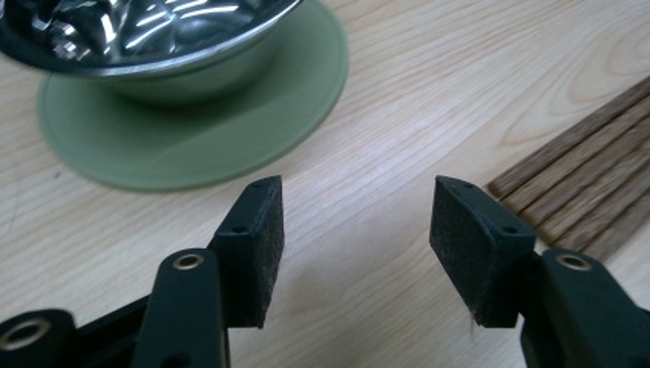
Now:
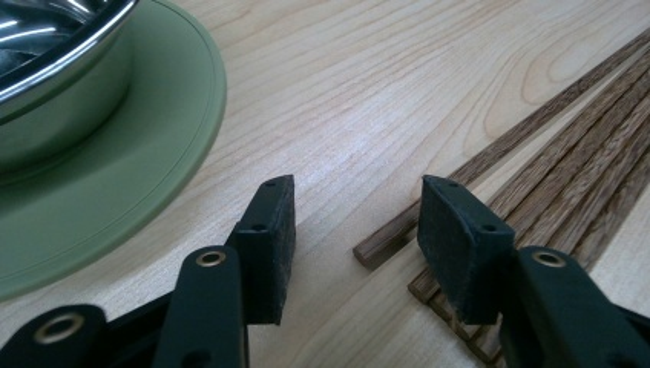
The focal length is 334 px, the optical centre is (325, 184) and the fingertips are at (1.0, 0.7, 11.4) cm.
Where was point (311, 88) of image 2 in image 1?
[418, 56]
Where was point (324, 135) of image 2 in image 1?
[428, 93]
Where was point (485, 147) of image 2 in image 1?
[572, 111]
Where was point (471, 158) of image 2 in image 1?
[559, 121]
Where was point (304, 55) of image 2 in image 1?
[411, 31]
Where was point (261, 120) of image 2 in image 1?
[377, 79]
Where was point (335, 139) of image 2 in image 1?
[437, 98]
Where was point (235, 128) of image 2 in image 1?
[357, 83]
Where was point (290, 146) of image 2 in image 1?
[401, 99]
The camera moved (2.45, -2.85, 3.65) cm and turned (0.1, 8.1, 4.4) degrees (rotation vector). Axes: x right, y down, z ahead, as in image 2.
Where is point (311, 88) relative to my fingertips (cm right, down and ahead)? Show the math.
Match in image 1: (418, 56)
Lens distortion: small
Without the rotation = (418, 56) rotated by (-0.1, -8.1, -4.4) degrees = (359, 55)
Disparity in x = 359 - 311 = 48 px
Pixels from centre = 359 - 325 = 34 px
Depth = (focal length * move right - pixels from centre * move ahead) / disparity = (334 * 2.45 - 34 * 3.65) / 48 = (818.3 - 124.1) / 48 = 694.2 / 48 = 14.5 cm
Right of the camera = (x - centre x) * depth / focal length = (311 - 325) * 14.5 / 334 = -0.6 cm
Down from the camera = (y - centre y) * depth / focal length = (88 - 184) * 14.5 / 334 = -4.2 cm
Offset = (right, down, depth) - fingertips = (-0.6, -4.2, 14.5) - (1.0, 0.7, 11.4) = (-1.6, -4.9, 3.1) cm
Between the fingers? no
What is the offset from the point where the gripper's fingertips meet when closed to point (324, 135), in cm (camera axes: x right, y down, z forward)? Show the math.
Match in image 1: (428, 93)
Lens distortion: small
Without the rotation = (428, 93) rotated by (-0.1, -8.1, -4.4) degrees = (371, 91)
Disparity in x = 371 - 324 = 47 px
Pixels from centre = 371 - 325 = 46 px
Depth = (focal length * move right - pixels from centre * move ahead) / disparity = (334 * 2.45 - 46 * 3.65) / 47 = (818.3 - 167.9) / 47 = 650.4 / 47 = 13.8 cm
Right of the camera = (x - centre x) * depth / focal length = (324 - 325) * 13.8 / 334 = 0.0 cm
Down from the camera = (y - centre y) * depth / focal length = (135 - 184) * 13.8 / 334 = -2.0 cm
Offset = (right, down, depth) - fingertips = (0.0, -2.0, 13.8) - (1.0, 0.7, 11.4) = (-1.0, -2.7, 2.4) cm
Between the fingers? no
